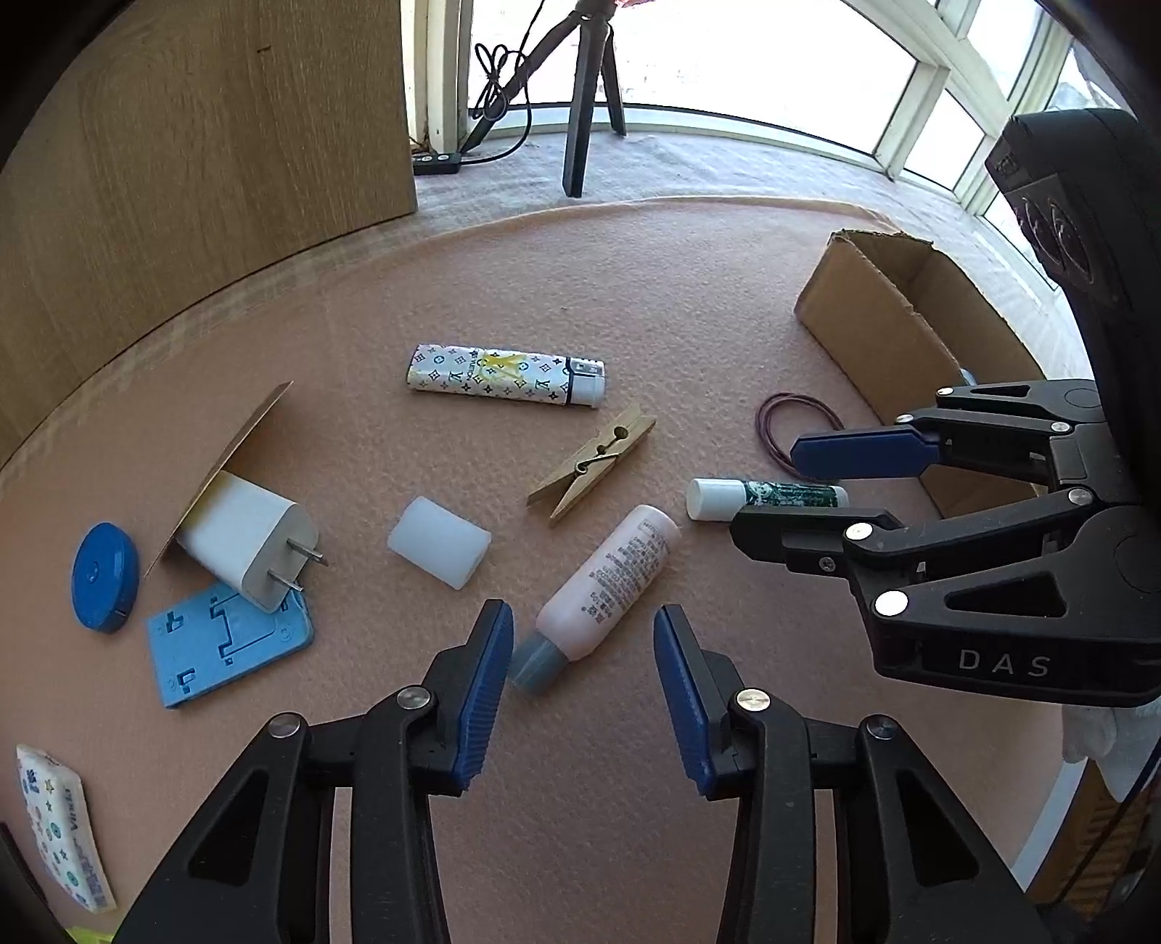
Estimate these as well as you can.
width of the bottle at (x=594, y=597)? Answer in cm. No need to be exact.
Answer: 2
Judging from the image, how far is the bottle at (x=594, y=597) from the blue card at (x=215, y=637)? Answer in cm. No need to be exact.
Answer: 13
